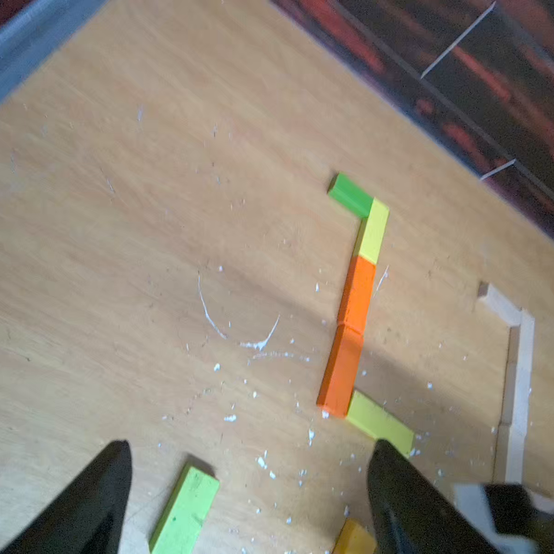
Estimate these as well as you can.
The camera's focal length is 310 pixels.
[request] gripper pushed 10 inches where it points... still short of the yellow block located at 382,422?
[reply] No.
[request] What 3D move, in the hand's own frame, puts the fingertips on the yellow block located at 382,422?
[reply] 15.2 centimeters to the right, 19.6 centimeters down, 17.6 centimeters forward.
